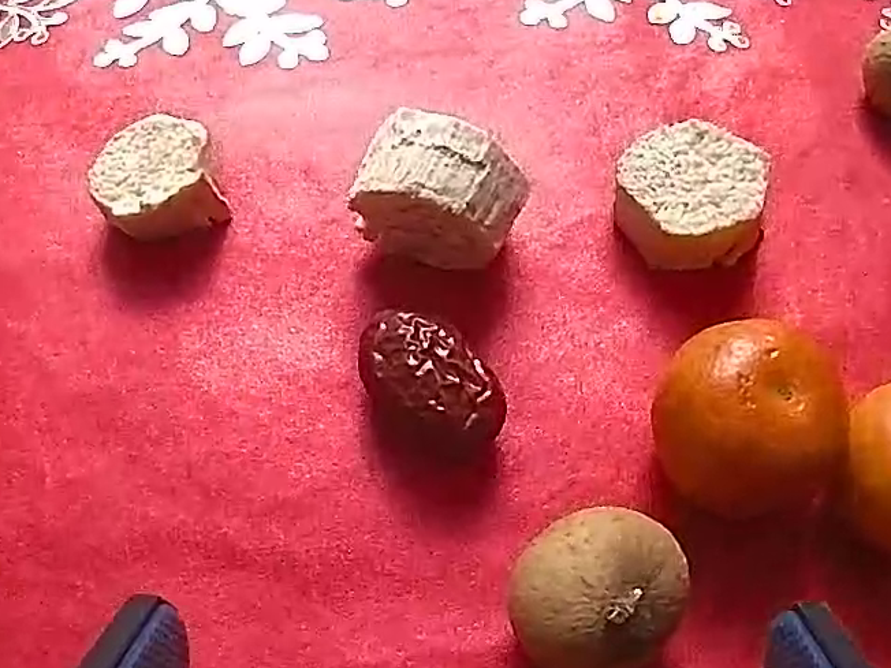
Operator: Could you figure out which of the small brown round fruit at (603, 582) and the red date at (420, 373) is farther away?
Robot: the red date
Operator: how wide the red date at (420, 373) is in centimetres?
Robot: 1.8 cm
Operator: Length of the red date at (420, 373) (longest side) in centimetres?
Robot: 2.8 cm
